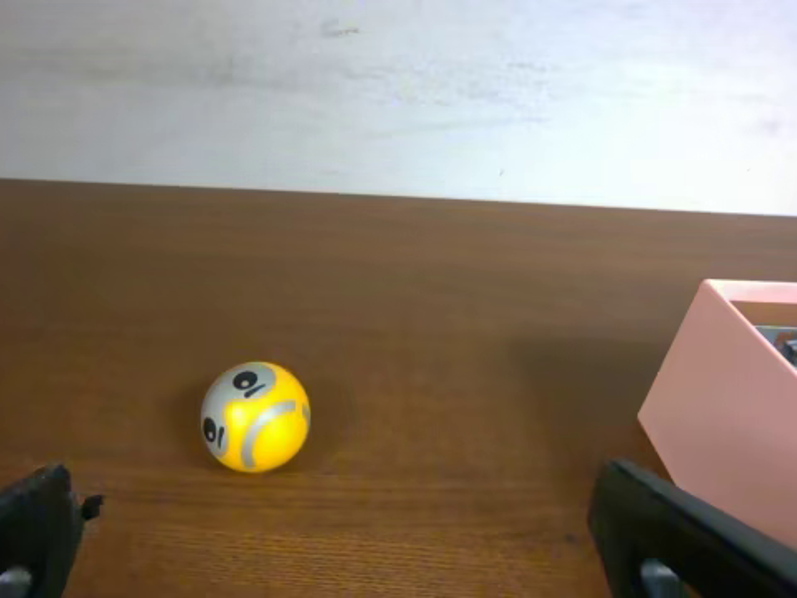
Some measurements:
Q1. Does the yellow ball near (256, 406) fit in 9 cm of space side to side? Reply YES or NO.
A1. YES

